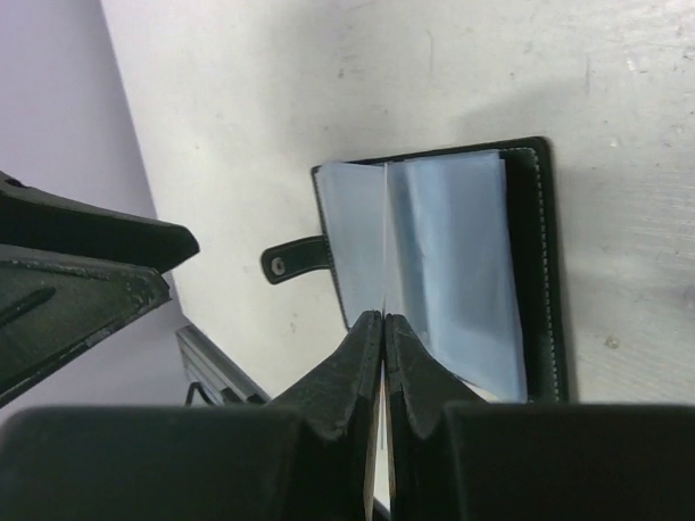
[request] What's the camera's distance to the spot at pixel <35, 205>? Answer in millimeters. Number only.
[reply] 215
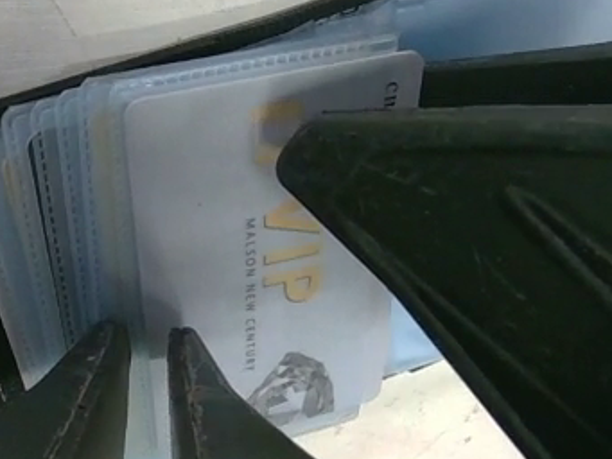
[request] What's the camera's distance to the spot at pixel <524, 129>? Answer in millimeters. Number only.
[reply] 109
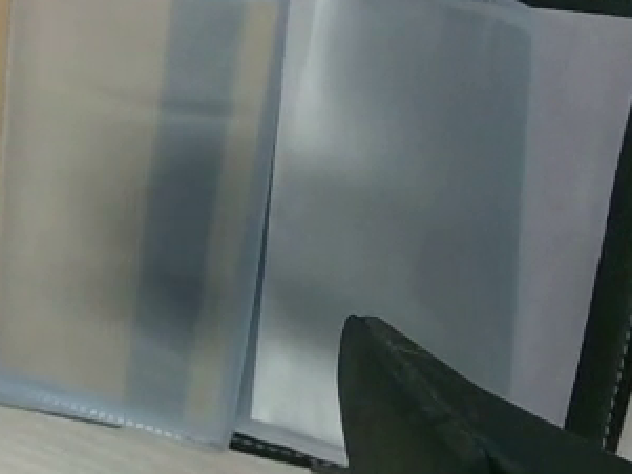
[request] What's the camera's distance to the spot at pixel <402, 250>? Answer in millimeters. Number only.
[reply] 179
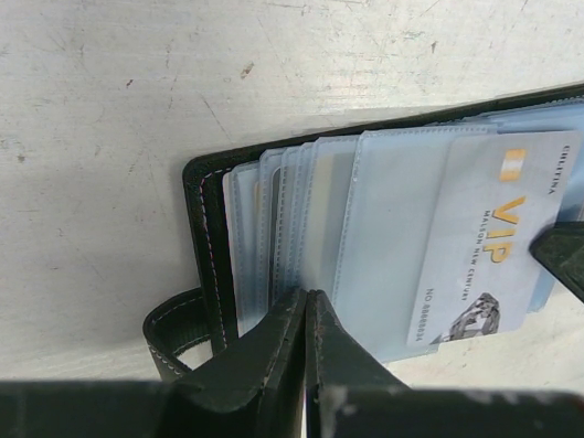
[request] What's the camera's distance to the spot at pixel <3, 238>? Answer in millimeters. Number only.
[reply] 112
